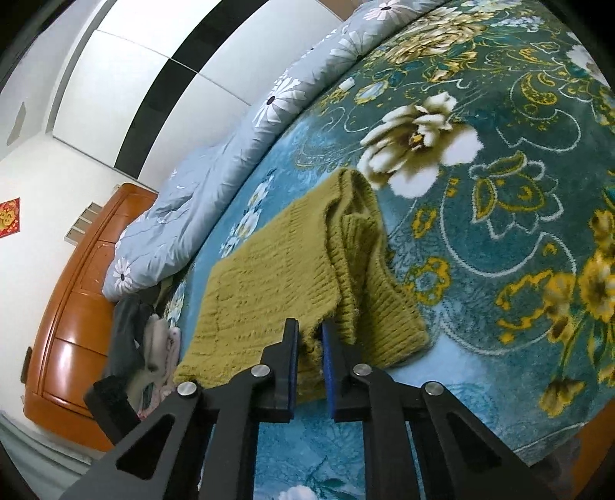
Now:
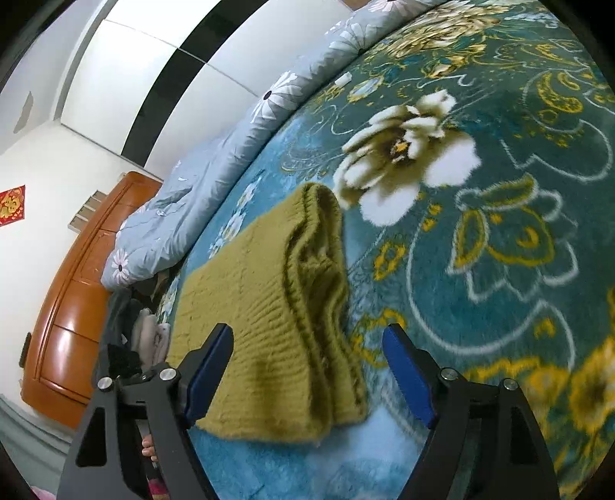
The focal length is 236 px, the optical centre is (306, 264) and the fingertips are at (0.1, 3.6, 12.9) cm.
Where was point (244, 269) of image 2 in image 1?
[290, 245]
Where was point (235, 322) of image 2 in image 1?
[283, 292]
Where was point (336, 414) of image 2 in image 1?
[401, 346]
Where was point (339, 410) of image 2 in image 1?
[404, 341]
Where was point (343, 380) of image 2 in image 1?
[402, 313]
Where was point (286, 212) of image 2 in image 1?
[323, 195]
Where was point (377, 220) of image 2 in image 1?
[408, 194]
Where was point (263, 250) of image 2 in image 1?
[309, 226]
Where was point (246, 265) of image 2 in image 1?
[292, 241]
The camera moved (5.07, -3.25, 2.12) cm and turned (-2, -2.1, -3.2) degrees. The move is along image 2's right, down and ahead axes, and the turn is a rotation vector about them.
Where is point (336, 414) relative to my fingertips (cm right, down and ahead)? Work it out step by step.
In image 1: (401, 346)
Lens distortion: too large to triangulate
Depth by eye ≈ 11.6 cm
Right of the camera ≈ 1.7 cm
Down from the camera ≈ 8.7 cm
Offset = (right, down, depth) - fingertips = (1.7, 8.7, 11.6) - (0.1, 3.6, 12.9) = (1.6, 5.1, -1.3) cm
If I closed now, would that point be between the fingertips? no
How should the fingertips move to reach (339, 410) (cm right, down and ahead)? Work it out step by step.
In image 1: (404, 341)
Lens distortion: too large to triangulate
Depth by eye ≈ 11.6 cm
Right of the camera ≈ 1.9 cm
Down from the camera ≈ 8.4 cm
Offset = (right, down, depth) - fingertips = (1.9, 8.4, 11.6) - (0.1, 3.6, 12.9) = (1.8, 4.8, -1.3) cm
If I closed now, would that point be between the fingertips? no
